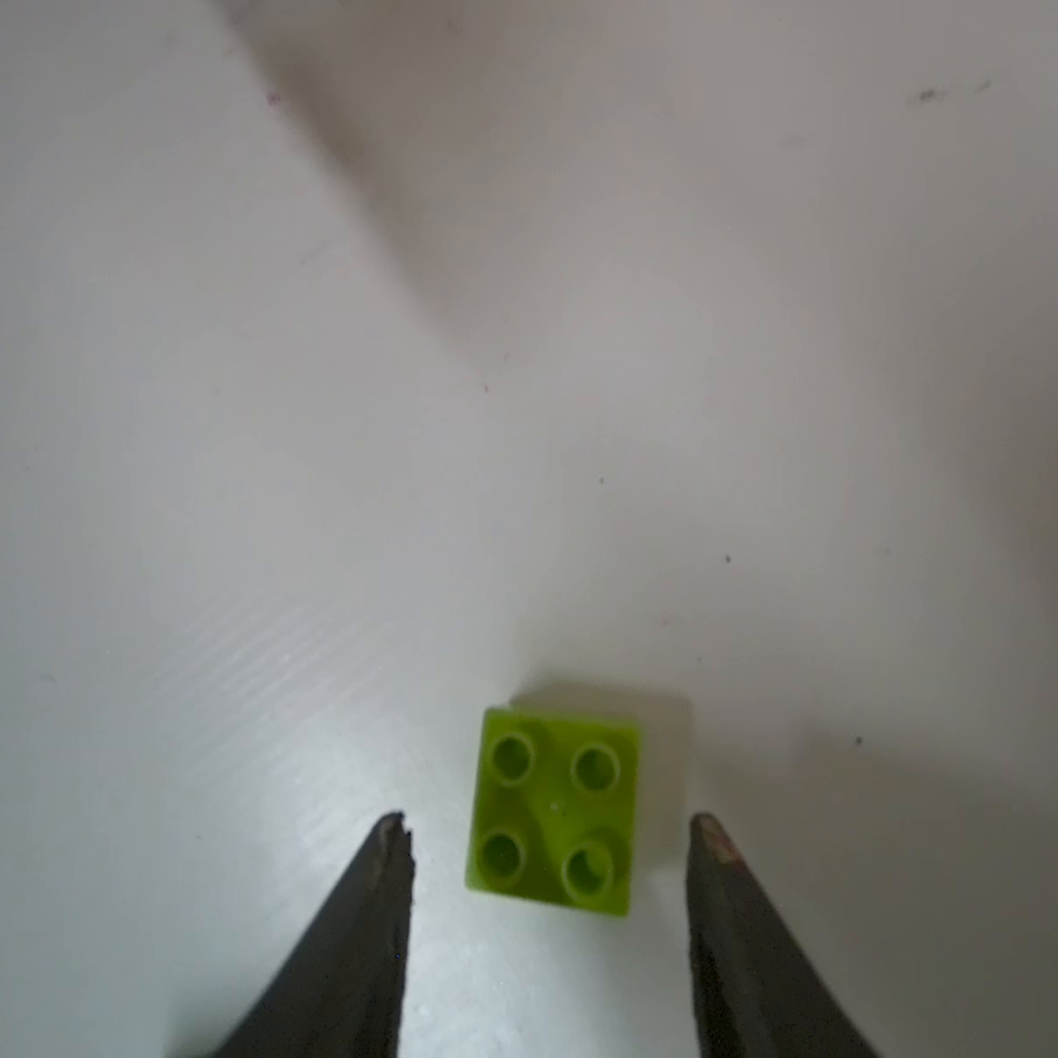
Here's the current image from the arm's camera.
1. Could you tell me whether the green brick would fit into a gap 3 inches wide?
yes
